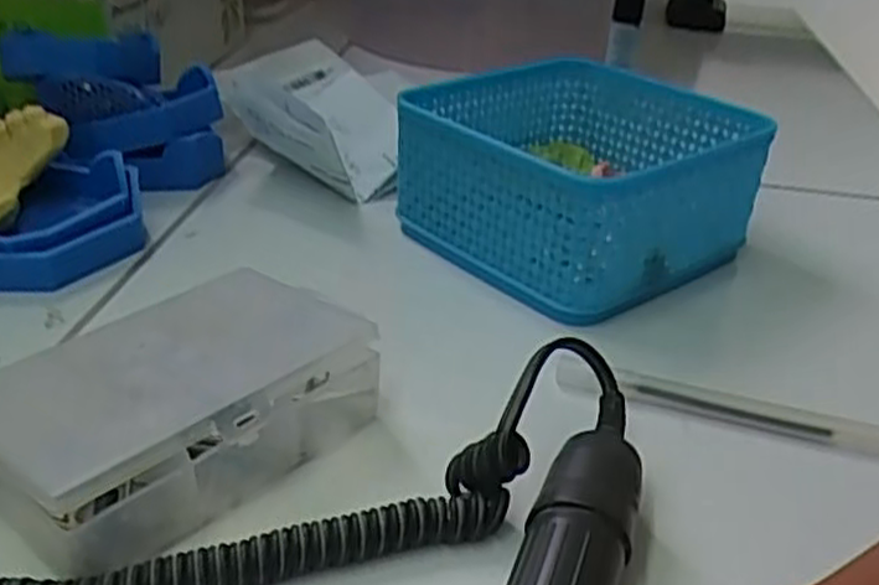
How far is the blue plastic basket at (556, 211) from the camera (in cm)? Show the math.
Edges: (396, 191), (758, 191)
Physical size: about 16.9 cm
Size in the image = 758 - 396 = 362 px
Focal length: about 880 px
Depth = focal length * physical size / size in the image = 880 * 16.9 / 362 = 41.1 cm
